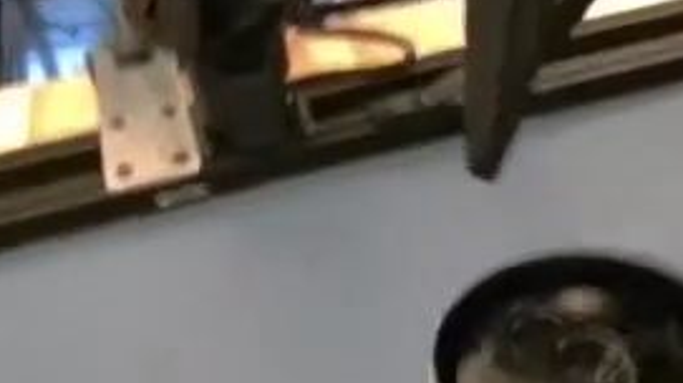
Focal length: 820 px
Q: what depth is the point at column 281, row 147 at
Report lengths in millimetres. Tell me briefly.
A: Maybe 486 mm.
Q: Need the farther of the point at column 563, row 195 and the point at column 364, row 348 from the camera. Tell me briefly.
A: The point at column 563, row 195.
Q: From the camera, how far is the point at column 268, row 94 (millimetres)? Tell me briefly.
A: Roughly 457 mm.
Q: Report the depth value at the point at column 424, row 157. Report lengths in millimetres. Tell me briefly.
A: The point at column 424, row 157 sits about 508 mm away.
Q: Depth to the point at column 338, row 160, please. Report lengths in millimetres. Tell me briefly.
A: 502 mm from the camera.
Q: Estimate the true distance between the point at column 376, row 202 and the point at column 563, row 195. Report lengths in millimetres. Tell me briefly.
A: My estimate is 108 mm.
